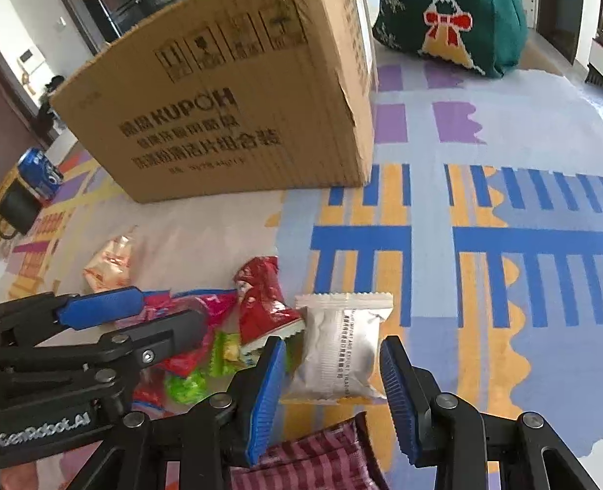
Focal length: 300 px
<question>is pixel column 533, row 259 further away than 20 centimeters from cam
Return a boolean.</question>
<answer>False</answer>
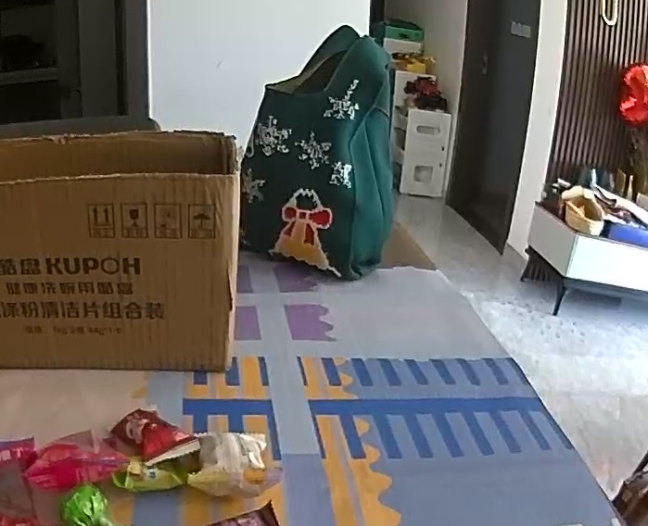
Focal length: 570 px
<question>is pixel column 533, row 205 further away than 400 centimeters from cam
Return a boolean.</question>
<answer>False</answer>
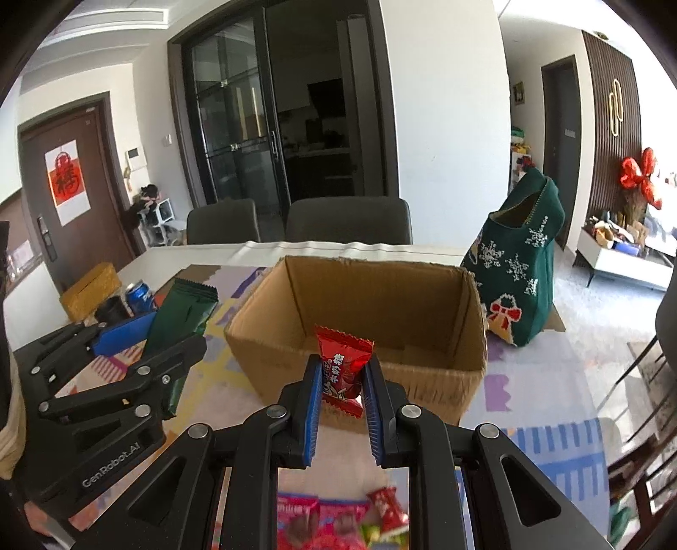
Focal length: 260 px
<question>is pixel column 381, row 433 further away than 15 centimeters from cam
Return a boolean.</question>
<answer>False</answer>
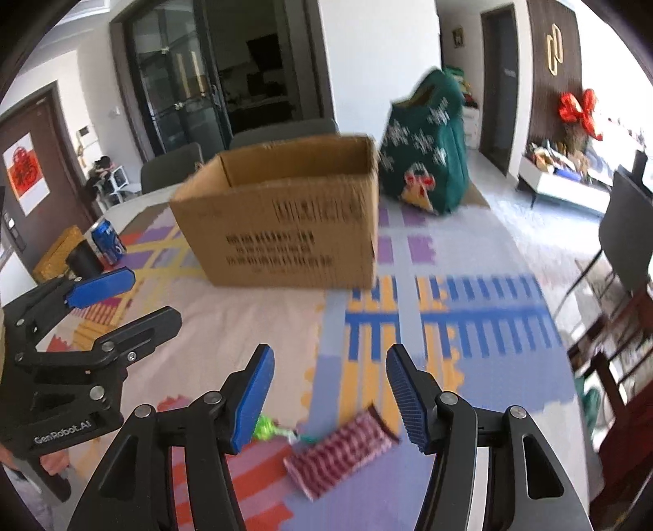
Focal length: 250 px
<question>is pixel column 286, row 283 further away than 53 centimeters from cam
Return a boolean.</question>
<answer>False</answer>
